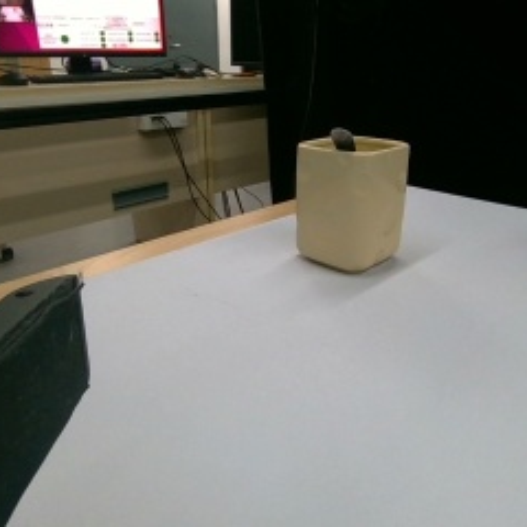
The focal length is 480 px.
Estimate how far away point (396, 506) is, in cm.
20.7
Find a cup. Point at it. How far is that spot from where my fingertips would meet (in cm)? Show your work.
Where the fingertips would meet: pixel (300, 295), depth ≈ 11.4 cm
Cup: pixel (352, 203), depth ≈ 40.0 cm
Ahead = object depth - fingertip depth = 40.0 - 11.4 = 28.6 cm
Right of the fingertips ≈ 6.8 cm
Down from the fingertips ≈ -5.8 cm
Straight-line distance = √(ahead² + right² + down²) = √(28.6² + 6.8² + (-5.8)²) = 30.0 cm
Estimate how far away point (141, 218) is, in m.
2.171
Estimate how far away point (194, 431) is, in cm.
25.3
